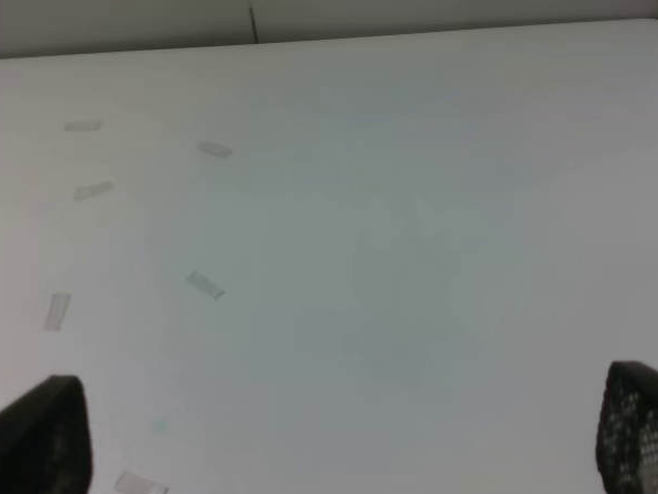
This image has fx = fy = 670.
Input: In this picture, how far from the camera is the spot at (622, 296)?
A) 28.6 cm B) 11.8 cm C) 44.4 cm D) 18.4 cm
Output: C)
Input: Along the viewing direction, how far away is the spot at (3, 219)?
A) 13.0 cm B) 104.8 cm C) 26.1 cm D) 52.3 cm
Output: D)
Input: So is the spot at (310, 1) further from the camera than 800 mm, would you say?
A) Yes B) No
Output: B)
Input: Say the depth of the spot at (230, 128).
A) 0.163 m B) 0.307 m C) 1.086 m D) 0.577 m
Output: D)
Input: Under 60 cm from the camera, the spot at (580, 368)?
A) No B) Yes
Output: B)
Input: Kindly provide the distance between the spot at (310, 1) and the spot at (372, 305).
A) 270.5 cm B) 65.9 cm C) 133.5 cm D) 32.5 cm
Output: D)
